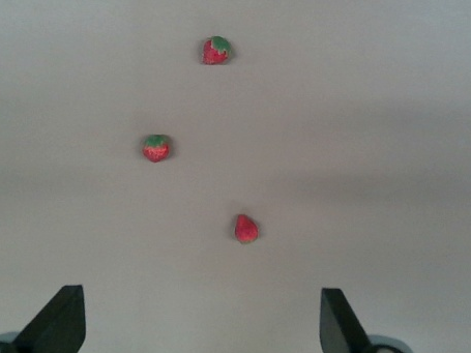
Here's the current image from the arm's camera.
Depth to the strawberry at pixel (215, 48), please. Use millimeters. Reply in plain English. The distance from the camera to the strawberry at pixel (215, 48) is 457 millimetres.
Teleop question: on the wrist feed, do I drive up or down to aim at the strawberry at pixel (215, 48)? Reply in plain English. For the jaws to point directly at the strawberry at pixel (215, 48), the camera frame direction is up.
